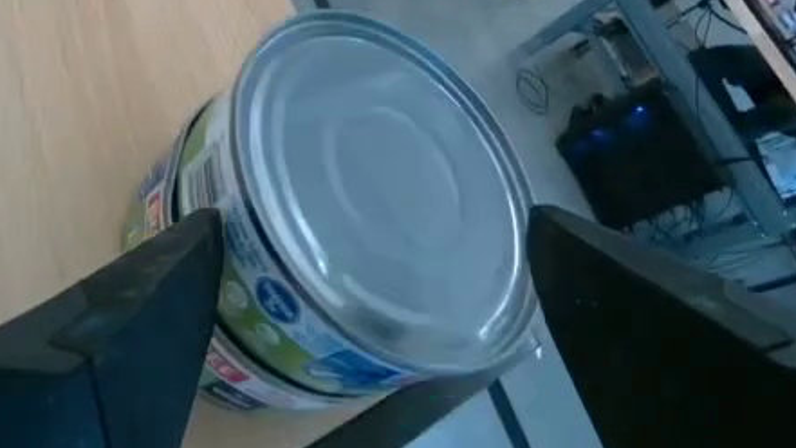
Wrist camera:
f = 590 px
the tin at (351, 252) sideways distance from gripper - 5mm left.
